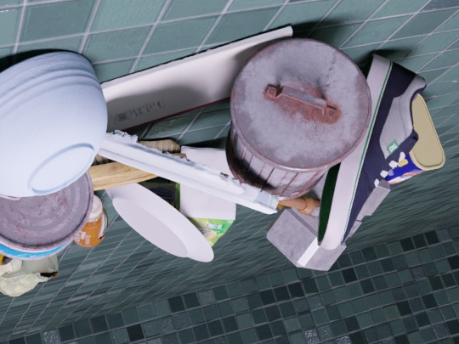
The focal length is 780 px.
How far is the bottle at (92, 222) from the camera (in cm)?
117.3
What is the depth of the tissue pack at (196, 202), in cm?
111.7
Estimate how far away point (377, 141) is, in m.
0.833
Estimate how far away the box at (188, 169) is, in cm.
82.0
